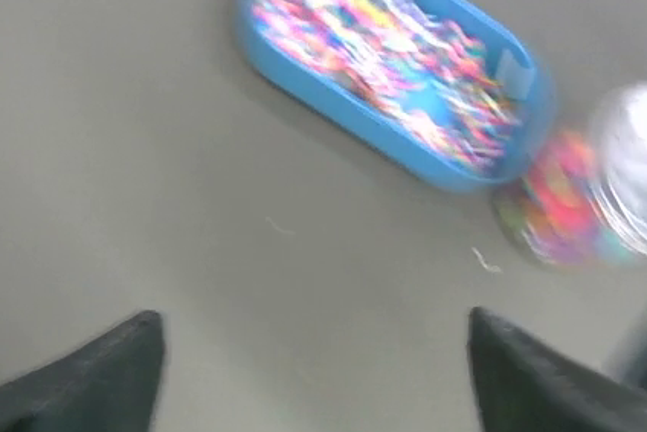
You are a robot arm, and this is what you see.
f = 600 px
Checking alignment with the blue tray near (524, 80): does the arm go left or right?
right
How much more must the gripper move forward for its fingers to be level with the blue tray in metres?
0.248 meters
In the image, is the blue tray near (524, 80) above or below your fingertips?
above
